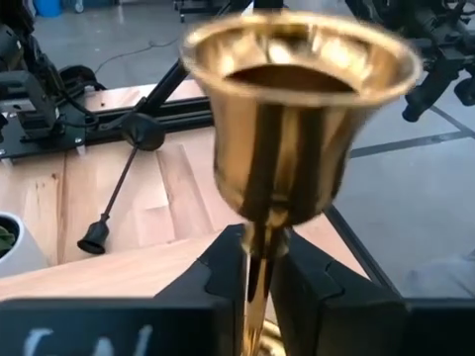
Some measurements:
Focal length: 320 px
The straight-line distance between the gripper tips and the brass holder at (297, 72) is 5.8 centimeters.
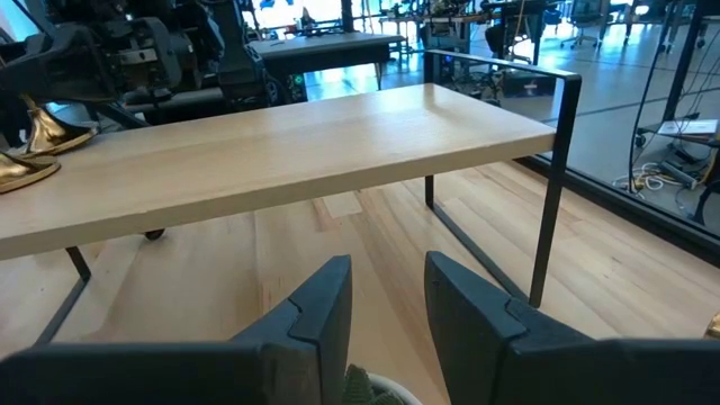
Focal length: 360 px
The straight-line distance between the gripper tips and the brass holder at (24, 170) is 26.3 centimeters.
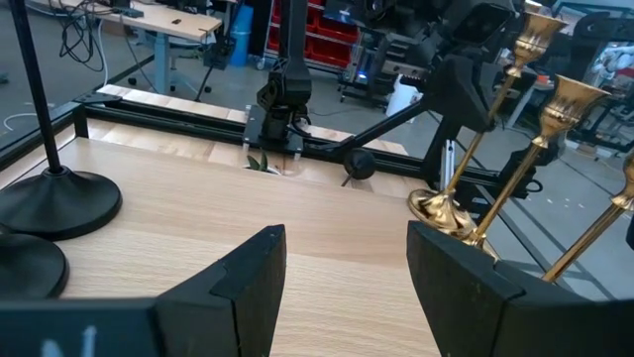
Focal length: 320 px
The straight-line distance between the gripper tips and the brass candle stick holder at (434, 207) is 24.6 centimeters.
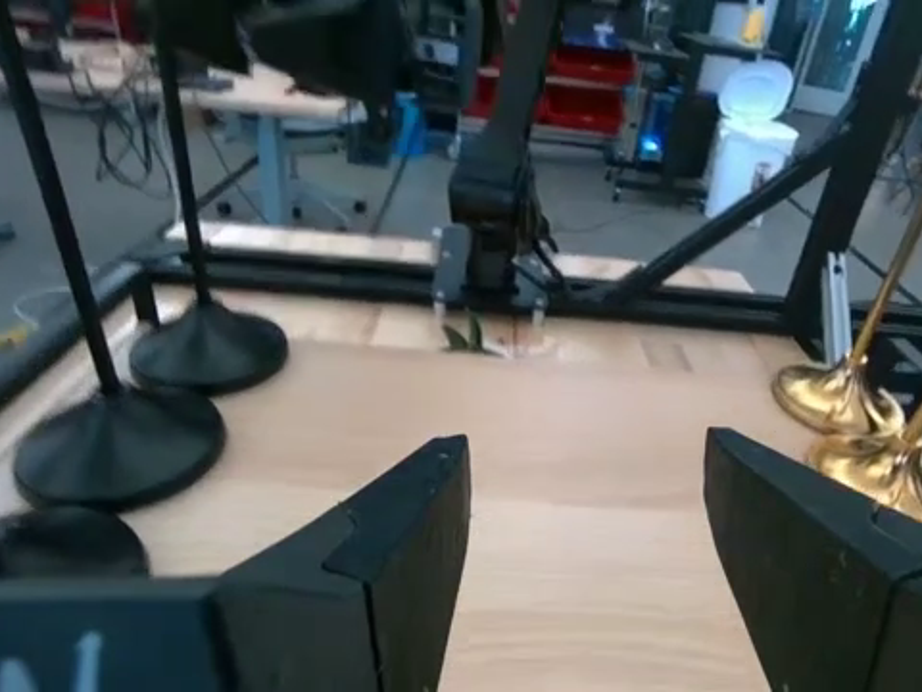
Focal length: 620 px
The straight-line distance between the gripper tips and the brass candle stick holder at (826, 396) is 25.2 centimeters.
